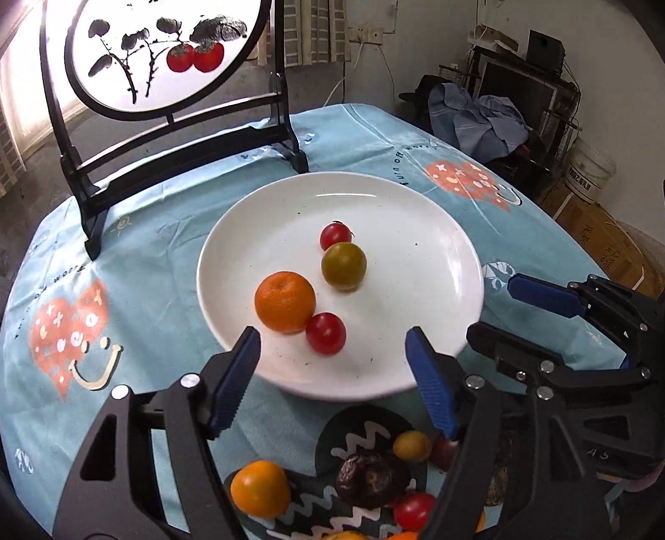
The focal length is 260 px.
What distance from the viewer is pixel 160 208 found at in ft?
0.997

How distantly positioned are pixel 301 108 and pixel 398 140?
2.304 feet

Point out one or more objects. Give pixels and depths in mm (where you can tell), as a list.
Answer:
- yellow-green fruit (344,265): 206 mm
- white plate (416,231): 279 mm
- mandarin (284,301): 179 mm
- dark patterned mat (332,501)
- wrinkled dark fruit (372,480): 121 mm
- black stand (163,53)

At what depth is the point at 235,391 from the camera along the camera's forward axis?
0.084 m

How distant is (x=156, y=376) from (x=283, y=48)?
0.431 metres

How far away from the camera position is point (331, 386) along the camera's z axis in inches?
6.16

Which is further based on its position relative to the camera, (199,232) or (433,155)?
(433,155)

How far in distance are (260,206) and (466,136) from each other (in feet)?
2.972

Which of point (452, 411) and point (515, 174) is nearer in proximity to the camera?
point (452, 411)

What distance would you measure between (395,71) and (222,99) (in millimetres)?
826

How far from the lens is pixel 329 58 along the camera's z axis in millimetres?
693

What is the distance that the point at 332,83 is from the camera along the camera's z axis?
0.879 metres

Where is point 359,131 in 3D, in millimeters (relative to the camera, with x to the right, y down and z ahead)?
(54, -271, 455)

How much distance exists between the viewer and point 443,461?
0.124 m

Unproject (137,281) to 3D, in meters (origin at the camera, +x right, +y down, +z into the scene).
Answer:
(-0.213, 0.014, 0.226)

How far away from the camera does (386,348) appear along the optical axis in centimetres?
19.5

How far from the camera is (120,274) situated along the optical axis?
0.749 ft

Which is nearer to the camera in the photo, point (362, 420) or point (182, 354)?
point (362, 420)
